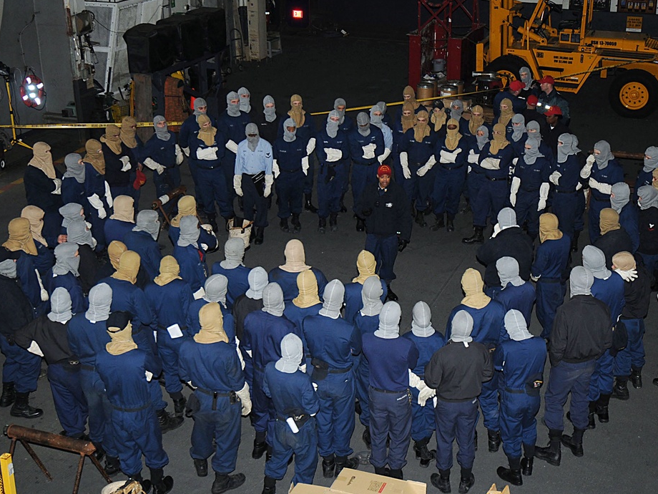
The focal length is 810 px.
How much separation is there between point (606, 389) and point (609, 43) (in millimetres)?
10909

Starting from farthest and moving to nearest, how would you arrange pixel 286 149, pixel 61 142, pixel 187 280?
pixel 61 142 > pixel 286 149 > pixel 187 280

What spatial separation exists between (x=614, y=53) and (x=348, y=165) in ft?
25.8

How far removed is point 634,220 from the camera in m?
9.22

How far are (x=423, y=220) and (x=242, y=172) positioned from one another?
2.92m

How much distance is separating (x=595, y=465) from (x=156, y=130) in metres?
7.45

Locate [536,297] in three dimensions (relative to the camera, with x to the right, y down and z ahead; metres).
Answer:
(2.24, 0.55, 8.70)

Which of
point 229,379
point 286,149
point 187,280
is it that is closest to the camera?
point 229,379

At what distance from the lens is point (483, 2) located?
2283cm

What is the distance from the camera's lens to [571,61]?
17.0 metres

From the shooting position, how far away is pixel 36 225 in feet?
29.7

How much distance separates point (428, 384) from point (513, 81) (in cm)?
818

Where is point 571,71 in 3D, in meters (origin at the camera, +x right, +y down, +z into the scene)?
(5.17, -3.72, 17.09)

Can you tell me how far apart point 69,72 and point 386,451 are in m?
11.4

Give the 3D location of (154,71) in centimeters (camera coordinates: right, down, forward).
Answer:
(-328, -329, 1512)

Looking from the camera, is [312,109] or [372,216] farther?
[312,109]

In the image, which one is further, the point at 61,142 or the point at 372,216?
the point at 61,142

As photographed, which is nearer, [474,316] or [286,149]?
[474,316]

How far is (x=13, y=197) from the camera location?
1337cm

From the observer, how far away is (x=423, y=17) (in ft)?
78.3

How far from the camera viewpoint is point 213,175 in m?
11.6

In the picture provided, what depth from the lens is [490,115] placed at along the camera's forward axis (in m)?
15.5

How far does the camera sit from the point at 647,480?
7.18 meters
